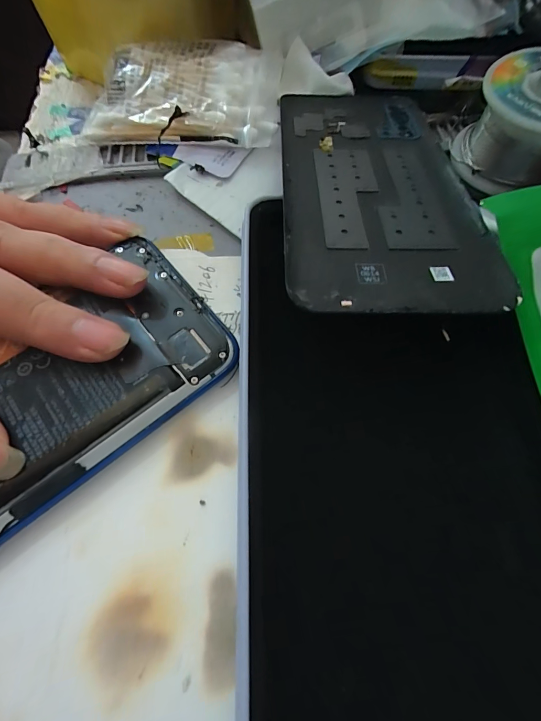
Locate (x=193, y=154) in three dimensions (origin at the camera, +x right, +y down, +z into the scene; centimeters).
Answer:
(-3.9, -10.4, 15.8)

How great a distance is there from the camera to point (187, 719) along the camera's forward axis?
0.265ft

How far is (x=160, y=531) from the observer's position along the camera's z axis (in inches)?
3.81

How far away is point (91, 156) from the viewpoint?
0.17 meters

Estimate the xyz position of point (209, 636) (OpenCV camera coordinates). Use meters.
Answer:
(-0.017, 0.077, 0.087)

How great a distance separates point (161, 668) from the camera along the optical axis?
0.09m

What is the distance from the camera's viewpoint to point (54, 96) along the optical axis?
0.639 ft

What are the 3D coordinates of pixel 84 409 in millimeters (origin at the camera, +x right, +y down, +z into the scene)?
(-61, 16, 103)

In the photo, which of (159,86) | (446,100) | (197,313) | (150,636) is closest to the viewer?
(150,636)

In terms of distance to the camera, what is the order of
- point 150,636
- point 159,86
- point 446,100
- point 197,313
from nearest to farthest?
1. point 150,636
2. point 197,313
3. point 159,86
4. point 446,100

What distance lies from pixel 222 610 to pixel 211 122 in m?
0.20

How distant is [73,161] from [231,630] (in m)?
0.22

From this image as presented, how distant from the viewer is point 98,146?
168 mm

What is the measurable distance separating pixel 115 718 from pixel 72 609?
2.8 cm

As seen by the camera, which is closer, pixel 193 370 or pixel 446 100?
pixel 193 370

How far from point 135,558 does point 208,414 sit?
0.05 m

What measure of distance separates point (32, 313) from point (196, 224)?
0.271 feet

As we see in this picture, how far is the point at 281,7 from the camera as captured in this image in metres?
0.17

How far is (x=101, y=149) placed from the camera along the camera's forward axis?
0.553 ft

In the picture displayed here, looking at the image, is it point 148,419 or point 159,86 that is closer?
point 148,419

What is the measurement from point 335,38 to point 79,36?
0.549ft

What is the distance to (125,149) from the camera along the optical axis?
0.17 m

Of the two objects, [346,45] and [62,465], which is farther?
[346,45]
